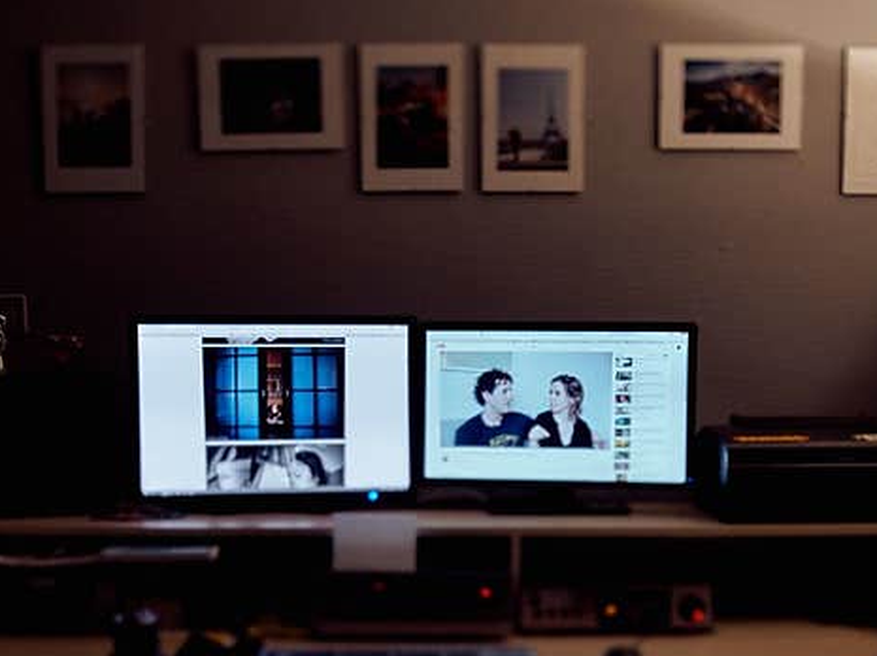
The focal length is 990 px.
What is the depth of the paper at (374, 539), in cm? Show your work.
Endpoints: (331, 543), (417, 543)
Real size ≈ 16.5 cm
Apparent size = 417 − 331 = 86 px
Distance = focal length × real size / apparent size = 990 × 16.5 / 86 = 189.9 cm
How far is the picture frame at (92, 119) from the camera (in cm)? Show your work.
Endpoints: (92, 45), (92, 194)
Real size ≈ 34.3 cm
Apparent size = 194 − 45 = 149 px
Distance = focal length × real size / apparent size = 990 × 34.3 / 149 = 227.9 cm
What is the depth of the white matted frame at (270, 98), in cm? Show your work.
Endpoints: (196, 98), (345, 98)
Real size ≈ 34.3 cm
Apparent size = 345 − 196 = 149 px
Distance = focal length × real size / apparent size = 990 × 34.3 / 149 = 227.9 cm
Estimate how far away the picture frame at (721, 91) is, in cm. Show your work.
Endpoints: (656, 97), (803, 97)
Real size ≈ 34.0 cm
Apparent size = 803 − 656 = 147 px
Distance = focal length × real size / apparent size = 990 × 34.0 / 147 = 229.0 cm
